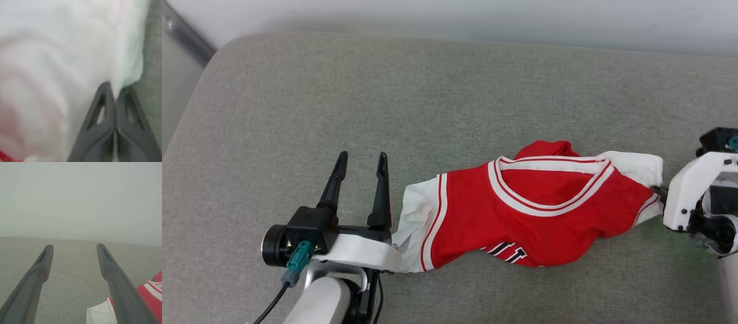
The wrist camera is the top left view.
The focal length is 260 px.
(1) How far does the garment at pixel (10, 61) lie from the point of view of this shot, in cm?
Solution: 11.4cm.
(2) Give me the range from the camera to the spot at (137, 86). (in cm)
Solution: 10.1cm.
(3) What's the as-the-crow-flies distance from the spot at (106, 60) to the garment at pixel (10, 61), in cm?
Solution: 4.1cm.
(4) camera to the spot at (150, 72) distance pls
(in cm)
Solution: 10.0cm.
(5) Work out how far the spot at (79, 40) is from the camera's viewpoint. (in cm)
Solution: 10.7cm.
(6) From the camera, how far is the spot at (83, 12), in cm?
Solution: 10.7cm.
